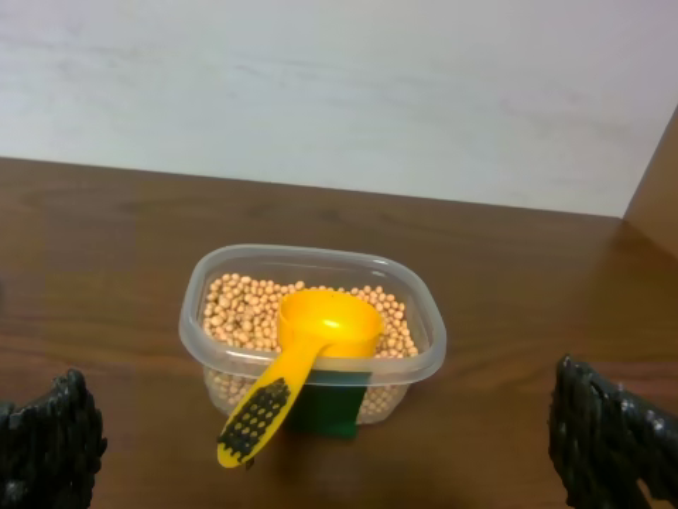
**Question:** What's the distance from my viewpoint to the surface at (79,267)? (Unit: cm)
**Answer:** The depth is 39.0 centimeters.

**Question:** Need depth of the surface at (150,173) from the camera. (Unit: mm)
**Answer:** Around 581 millimeters.

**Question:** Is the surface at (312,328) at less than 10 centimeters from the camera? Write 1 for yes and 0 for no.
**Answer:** 0

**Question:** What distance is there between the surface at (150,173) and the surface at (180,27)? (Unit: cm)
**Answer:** Around 18.2 centimeters, point to point.

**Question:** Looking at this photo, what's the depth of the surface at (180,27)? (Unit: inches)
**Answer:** Maybe 19.6 inches.

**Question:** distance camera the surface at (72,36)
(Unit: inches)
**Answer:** 19.2 inches, roughly.

